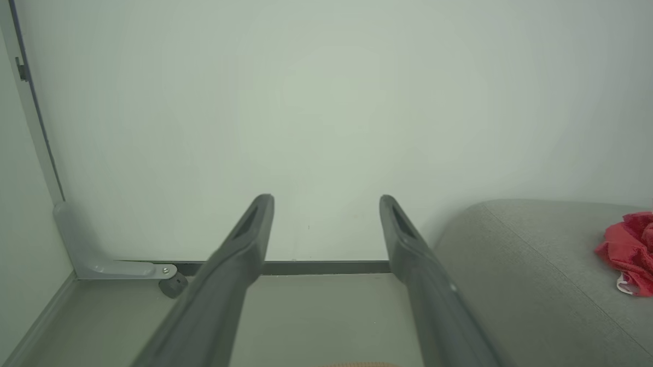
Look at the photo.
<question>For this image, determine the depth of the spot at column 76, row 155.</question>
<answer>508 mm</answer>
<question>At which pixel can you see the seat, and how far away, in mm?</question>
<answer>column 520, row 270, 513 mm</answer>
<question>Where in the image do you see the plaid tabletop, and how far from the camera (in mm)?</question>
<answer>The camera can't see the plaid tabletop from here.</answer>
